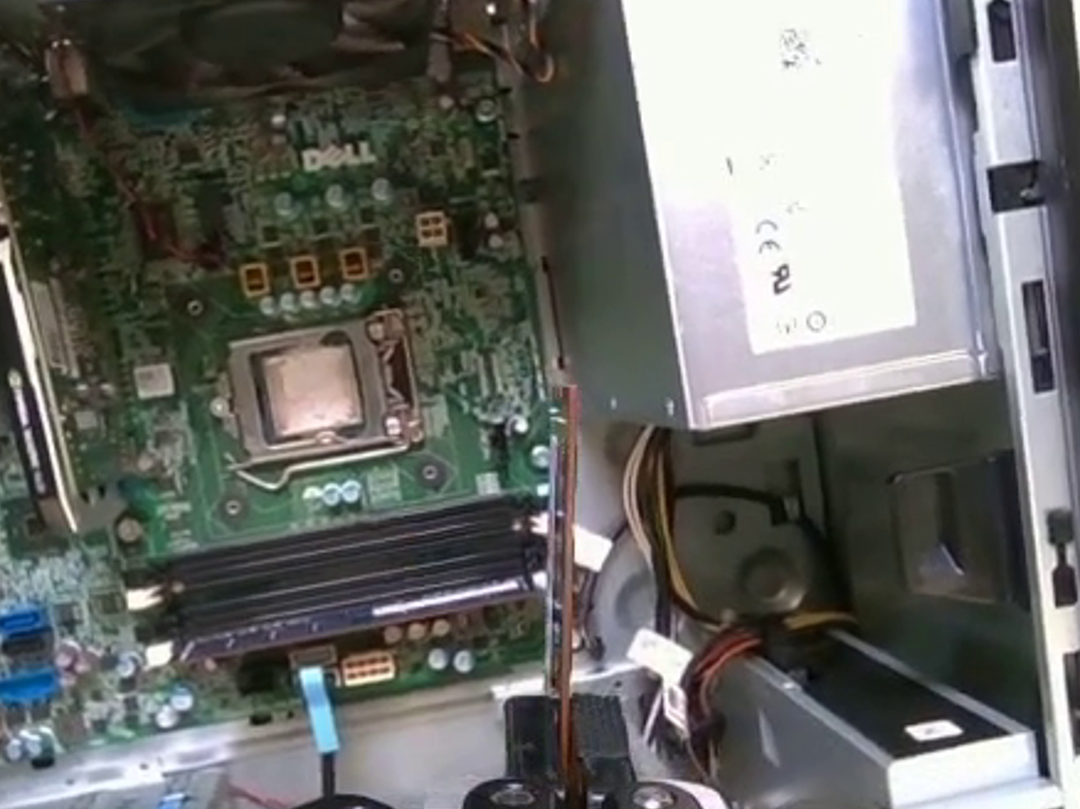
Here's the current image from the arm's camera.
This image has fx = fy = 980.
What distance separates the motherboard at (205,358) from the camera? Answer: 14.3 inches
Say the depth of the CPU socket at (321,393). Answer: 14.3 inches
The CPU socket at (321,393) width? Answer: 2.6 inches
